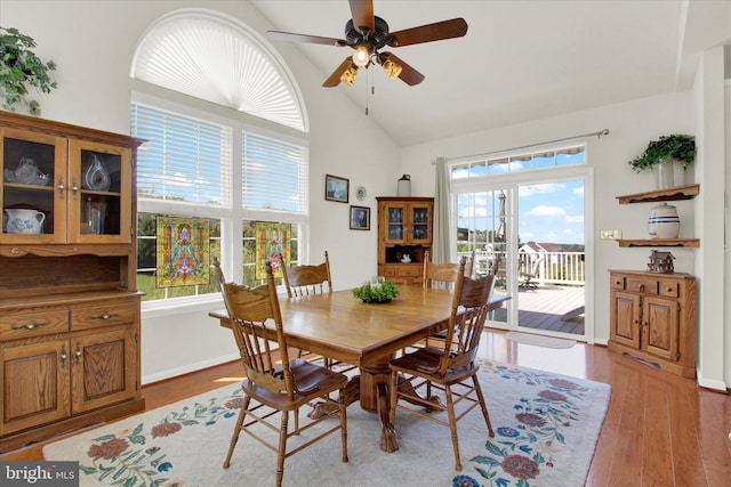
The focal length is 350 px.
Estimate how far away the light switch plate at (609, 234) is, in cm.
406.6
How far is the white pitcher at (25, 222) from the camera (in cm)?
220.7
